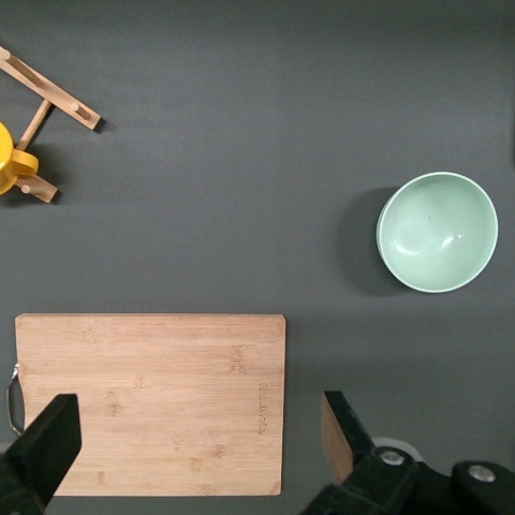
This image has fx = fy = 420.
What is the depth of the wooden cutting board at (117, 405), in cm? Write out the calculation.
Actual size ≈ 32.3 cm
Edges: (25, 405), (282, 405)
Size in the image = 282 - 25 = 257 px
Distance from the camera = focal length × actual size / size in the image = 420 × 32.3 / 257 = 52.8 cm
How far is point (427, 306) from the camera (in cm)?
52.4
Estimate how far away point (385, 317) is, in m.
0.525
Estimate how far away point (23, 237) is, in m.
0.503
